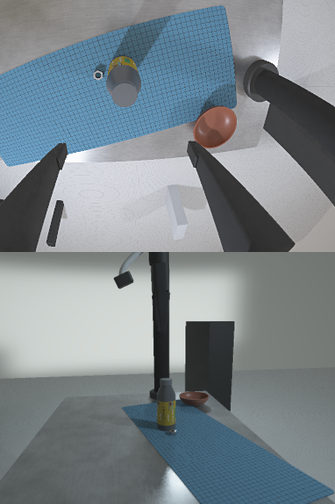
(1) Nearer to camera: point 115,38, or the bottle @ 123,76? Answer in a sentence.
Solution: Of point 115,38 and the bottle @ 123,76, the lower depth value goes to the bottle @ 123,76.
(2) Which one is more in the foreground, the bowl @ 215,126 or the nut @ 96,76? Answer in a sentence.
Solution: From the camera's viewpoint, the closer of the bowl @ 215,126 and the nut @ 96,76 is the nut.
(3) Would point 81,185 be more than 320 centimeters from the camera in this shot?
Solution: nope
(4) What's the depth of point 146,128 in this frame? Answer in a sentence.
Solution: Point 146,128 has a depth from the camera of 41.0 centimeters.
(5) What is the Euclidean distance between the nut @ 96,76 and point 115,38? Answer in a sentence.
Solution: A string stretched from the nut @ 96,76 to point 115,38 would measure 7.6 centimeters.
